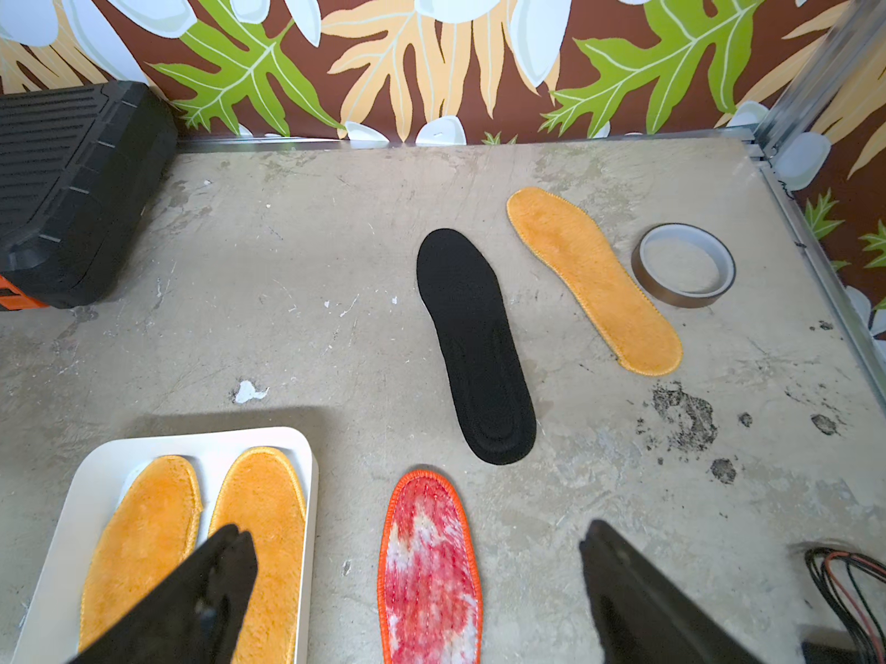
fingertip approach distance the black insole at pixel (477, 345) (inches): 9.6
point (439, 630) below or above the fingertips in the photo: below
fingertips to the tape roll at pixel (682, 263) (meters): 0.411
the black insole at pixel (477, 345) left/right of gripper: right
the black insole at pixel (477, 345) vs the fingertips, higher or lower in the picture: higher
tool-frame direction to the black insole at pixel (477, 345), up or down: down
